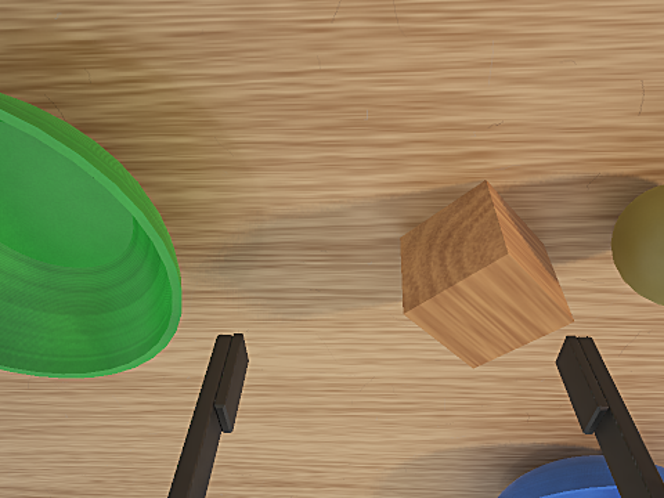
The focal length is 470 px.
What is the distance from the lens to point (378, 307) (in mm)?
200

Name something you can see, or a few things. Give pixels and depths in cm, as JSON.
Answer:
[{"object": "bowl", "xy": [35, 242], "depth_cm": 18.6}, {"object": "block", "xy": [480, 278], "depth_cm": 13.3}]

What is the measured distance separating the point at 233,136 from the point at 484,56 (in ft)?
0.26

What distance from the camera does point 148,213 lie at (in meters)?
0.14

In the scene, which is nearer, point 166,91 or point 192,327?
point 166,91

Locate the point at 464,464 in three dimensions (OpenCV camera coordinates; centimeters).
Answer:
(8.1, 13.2, 28.5)

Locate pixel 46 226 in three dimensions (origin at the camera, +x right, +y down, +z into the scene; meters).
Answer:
(-0.104, -0.008, 0.180)

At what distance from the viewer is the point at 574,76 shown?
0.13 meters

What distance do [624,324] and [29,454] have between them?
35.3cm

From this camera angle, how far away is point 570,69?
129mm

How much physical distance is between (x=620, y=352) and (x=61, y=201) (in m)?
0.24

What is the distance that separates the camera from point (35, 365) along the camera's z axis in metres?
0.19

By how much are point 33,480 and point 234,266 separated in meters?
0.27

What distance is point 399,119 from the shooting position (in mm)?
144

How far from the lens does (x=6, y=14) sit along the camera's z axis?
135 millimetres

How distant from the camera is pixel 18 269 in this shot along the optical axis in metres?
0.19
